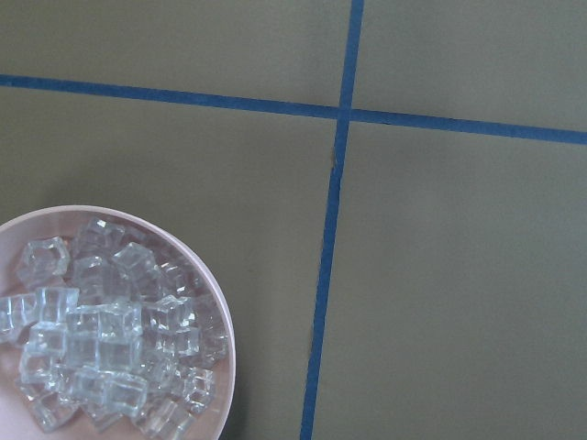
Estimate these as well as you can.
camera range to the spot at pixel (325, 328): 0.356 m.
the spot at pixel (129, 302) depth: 0.306 m.
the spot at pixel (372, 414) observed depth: 0.355 m.
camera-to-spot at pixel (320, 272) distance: 0.356 m.
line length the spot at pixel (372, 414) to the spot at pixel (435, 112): 0.257 m.
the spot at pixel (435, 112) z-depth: 0.348 m.
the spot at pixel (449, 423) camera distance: 0.352 m.
